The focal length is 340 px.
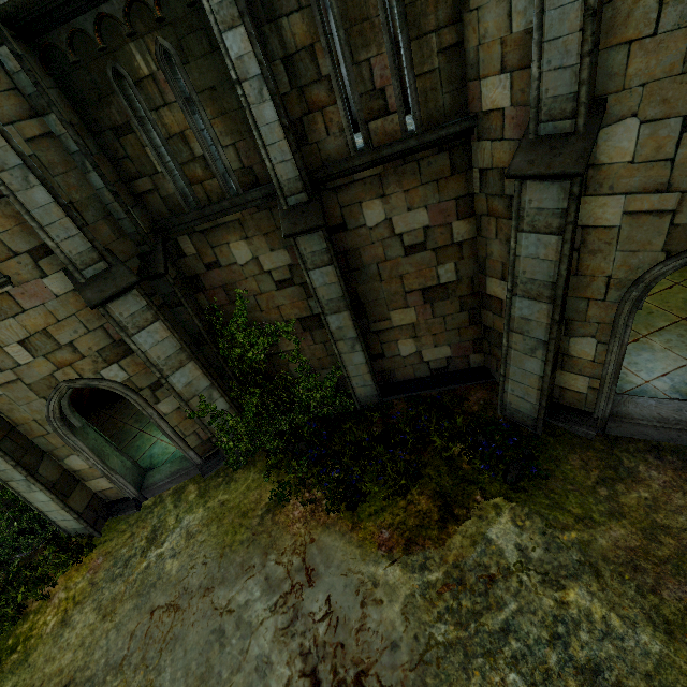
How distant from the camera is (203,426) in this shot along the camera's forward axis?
8516 mm

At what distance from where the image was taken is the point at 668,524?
19.2 feet

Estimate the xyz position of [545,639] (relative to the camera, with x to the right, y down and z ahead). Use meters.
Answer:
(3.01, 4.40, 5.11)

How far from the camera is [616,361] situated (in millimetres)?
6285

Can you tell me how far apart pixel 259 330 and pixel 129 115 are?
4.87 meters

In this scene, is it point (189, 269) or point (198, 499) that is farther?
point (198, 499)

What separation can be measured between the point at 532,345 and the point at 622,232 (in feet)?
7.39

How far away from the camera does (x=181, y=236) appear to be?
7633 millimetres

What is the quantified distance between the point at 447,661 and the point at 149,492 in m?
8.17

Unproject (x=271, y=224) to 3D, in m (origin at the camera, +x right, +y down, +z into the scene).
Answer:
(-1.55, -2.54, 7.36)

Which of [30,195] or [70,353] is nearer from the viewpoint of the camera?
[30,195]

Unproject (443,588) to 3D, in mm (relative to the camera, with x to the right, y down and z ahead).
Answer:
(1726, 4217, 5906)

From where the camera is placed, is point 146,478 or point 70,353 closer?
point 70,353

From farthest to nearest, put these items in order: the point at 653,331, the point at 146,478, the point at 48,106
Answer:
the point at 146,478 > the point at 653,331 > the point at 48,106

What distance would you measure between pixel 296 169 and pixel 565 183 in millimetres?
4353

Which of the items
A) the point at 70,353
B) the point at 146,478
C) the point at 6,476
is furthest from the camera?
the point at 146,478

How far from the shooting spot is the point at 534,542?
237 inches

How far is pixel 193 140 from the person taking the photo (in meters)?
6.48

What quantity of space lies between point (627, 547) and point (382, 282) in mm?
6539

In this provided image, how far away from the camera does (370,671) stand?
5.40 m

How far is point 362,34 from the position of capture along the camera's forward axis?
17.9ft

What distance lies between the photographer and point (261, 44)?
18.0 feet

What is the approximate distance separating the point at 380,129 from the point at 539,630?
339 inches
